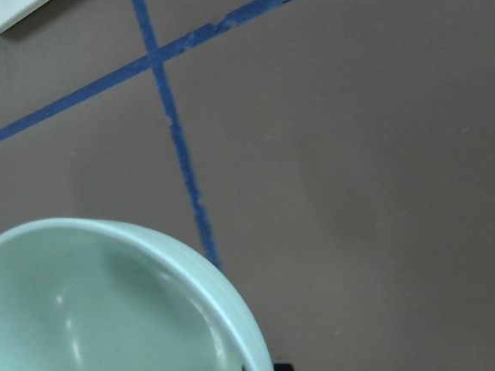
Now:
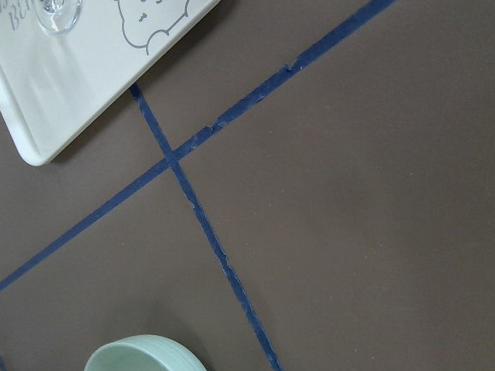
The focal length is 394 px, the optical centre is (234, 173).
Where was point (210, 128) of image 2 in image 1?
[213, 26]
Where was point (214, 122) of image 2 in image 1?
[221, 20]
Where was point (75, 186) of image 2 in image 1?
[26, 72]
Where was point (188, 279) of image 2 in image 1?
[144, 210]
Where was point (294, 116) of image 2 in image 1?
[328, 30]
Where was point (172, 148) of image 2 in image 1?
[159, 45]
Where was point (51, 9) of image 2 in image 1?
out of view
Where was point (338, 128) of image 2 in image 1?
[381, 55]
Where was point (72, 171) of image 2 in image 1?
[25, 53]
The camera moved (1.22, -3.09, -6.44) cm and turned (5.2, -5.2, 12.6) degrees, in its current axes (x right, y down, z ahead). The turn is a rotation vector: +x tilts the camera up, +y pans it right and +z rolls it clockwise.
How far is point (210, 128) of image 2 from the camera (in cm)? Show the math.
In image 1: (213, 26)
Lens distortion: small
With the camera's turn undone = (213, 26) rotated by (-5.2, 5.2, -12.6) degrees = (222, 70)
Parallax in y = 70 - 128 = -58 px
Pixels from centre = 70 - 173 = -103 px
Depth = (focal length · move down - pixels from centre · move ahead) / parallax = (394 · (-3.09) - (-103) · (-6.44)) / (-58) = (-1217.46 - 663.32) / (-58) = -1880.78 / (-58) = 32.4 cm
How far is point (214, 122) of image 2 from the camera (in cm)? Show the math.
In image 1: (221, 20)
Lens distortion: small
With the camera's turn undone = (221, 20) rotated by (-5.2, 5.2, -12.6) degrees = (228, 62)
Parallax in y = 62 - 122 = -60 px
Pixels from centre = 62 - 173 = -111 px
Depth = (focal length · move down - pixels from centre · move ahead) / parallax = (394 · (-3.09) - (-111) · (-6.44)) / (-60) = (-1217.46 - 714.84) / (-60) = -1932.3 / (-60) = 32.2 cm
